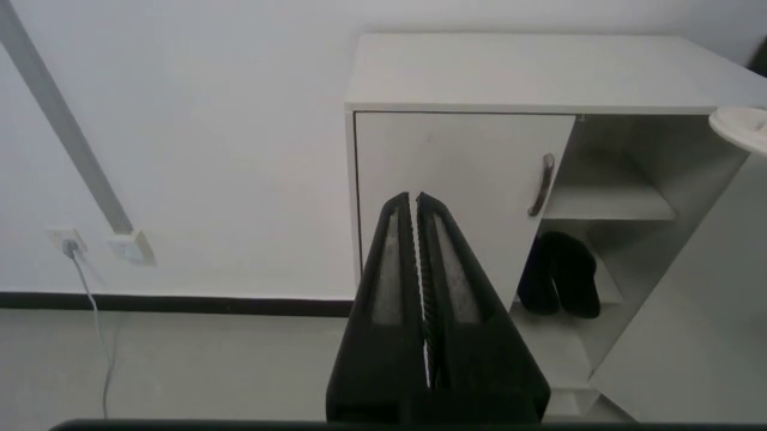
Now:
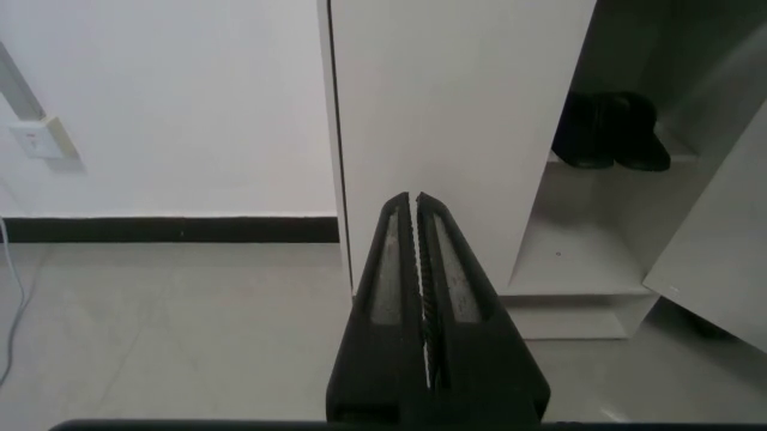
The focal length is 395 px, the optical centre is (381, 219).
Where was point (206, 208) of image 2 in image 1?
[250, 291]
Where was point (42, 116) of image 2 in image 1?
[131, 231]
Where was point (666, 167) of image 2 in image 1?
[597, 314]
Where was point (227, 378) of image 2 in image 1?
out of view
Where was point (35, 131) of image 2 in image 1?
[126, 242]
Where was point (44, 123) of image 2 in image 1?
[134, 237]
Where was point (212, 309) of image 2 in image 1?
[257, 376]
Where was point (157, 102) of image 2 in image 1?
[220, 224]
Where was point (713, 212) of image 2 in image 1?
[629, 348]
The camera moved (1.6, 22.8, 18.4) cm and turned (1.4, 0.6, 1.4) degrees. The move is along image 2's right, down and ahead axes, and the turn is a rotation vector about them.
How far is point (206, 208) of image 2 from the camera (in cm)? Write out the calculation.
Same point in image 1: (250, 291)
Lens distortion: small
Corrected for the turn = (250, 291) rotated by (-1.4, -0.6, -1.4) degrees = (247, 305)
Shift in y = 305 - 208 = 97 px
Pixels from centre = 305 - 219 = 86 px
Depth = (focal length * move down - pixels from centre * move ahead) / shift = (395 * 22.8 - 86 * 18.4) / 97 = (9006 - 1582.4) / 97 = 7423.6 / 97 = 76.5 cm
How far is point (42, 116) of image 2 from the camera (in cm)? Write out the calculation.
Same point in image 1: (131, 231)
Lens distortion: small
Corrected for the turn = (131, 231) rotated by (-1.4, -0.6, -1.4) degrees = (125, 247)
Shift in y = 247 - 116 = 131 px
Pixels from centre = 247 - 219 = 28 px
Depth = (focal length * move down - pixels from centre * move ahead) / shift = (395 * 22.8 - 28 * 18.4) / 131 = (9006 - 515.2) / 131 = 8490.8 / 131 = 64.8 cm
